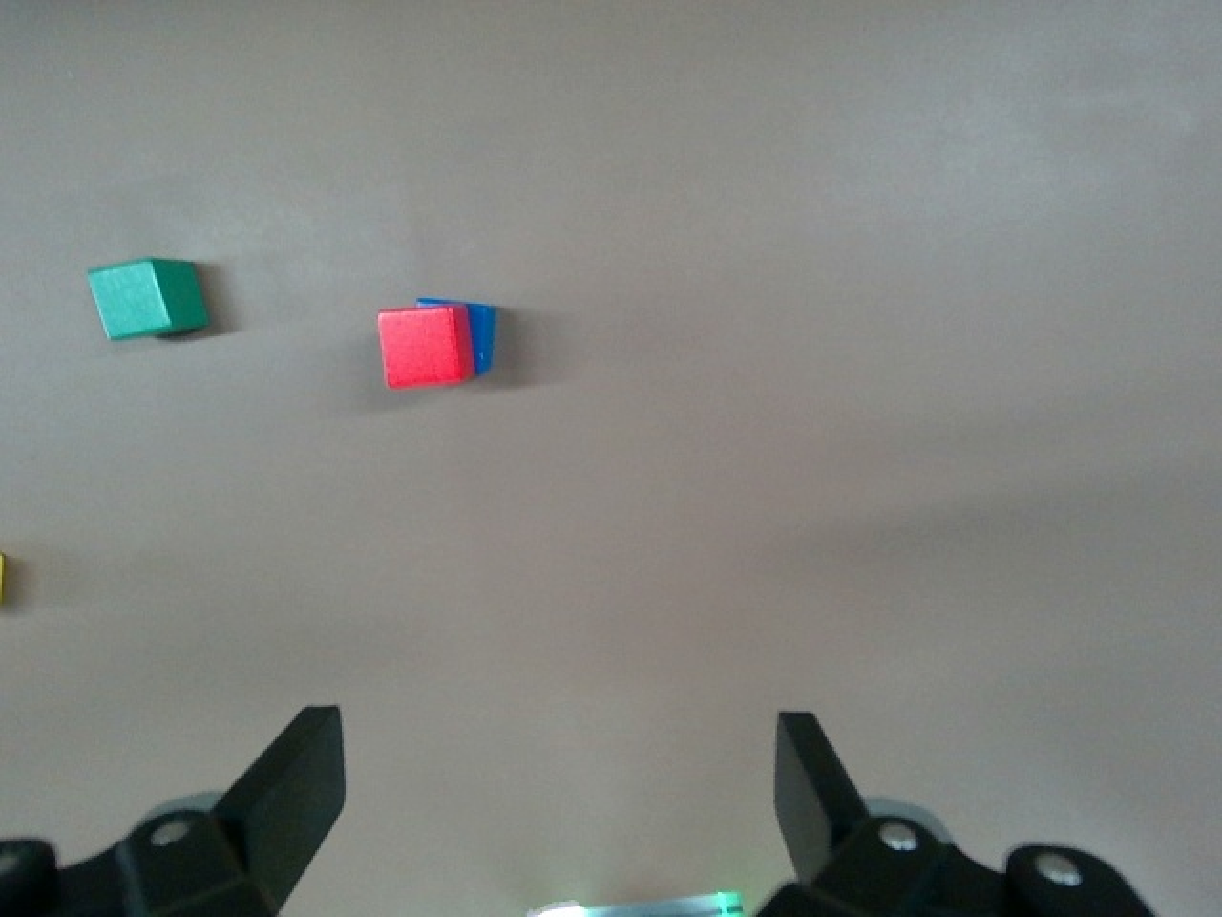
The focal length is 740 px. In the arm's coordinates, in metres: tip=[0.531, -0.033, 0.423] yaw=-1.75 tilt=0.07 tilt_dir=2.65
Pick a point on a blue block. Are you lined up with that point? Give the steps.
Blue block: pixel (482, 316)
Where the gripper would land: (607, 441)
Offset right in the image ≈ -0.087 m
Offset up in the image ≈ 0.096 m
Image right, in the arm's axes = (cos(yaw), sin(yaw)) = (cos(-1.75), sin(-1.75)) = (-0.178, -0.984)
Image up, in the arm's axes = (-sin(yaw), cos(yaw)) = (0.984, -0.178)
Move = offset right × image right + offset up × image up = -0.087 × (-0.178, -0.984) + 0.096 × (0.984, -0.178) = (0.110, 0.069) m
Target = tip + move = (0.531, -0.033) + (0.110, 0.069) = (0.641, 0.036) m
Distance to move = √(0.110² + 0.069²) = 0.130 m
Lined up (within 0.02 m)? 0.130 ≥ 0.02, so no
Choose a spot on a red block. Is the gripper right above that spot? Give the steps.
Red block: pixel (426, 342)
Where the gripper would land: (607, 441)
Offset right in the image ≈ -0.113 m
Offset up in the image ≈ 0.079 m
Image right, in the arm's axes = (cos(yaw), sin(yaw)) = (cos(-1.75), sin(-1.75)) = (-0.178, -0.984)
Image up, in the arm's axes = (-sin(yaw), cos(yaw)) = (0.984, -0.178)
Move = offset right × image right + offset up × image up = -0.113 × (-0.178, -0.984) + 0.079 × (0.984, -0.178) = (0.098, 0.097) m
Target = tip + move = (0.531, -0.033) + (0.098, 0.097) = (0.629, 0.064) m
Distance to move = √(0.098² + 0.097²) = 0.138 m
Lined up (within 0.02 m)? 0.138 ≥ 0.02, so no
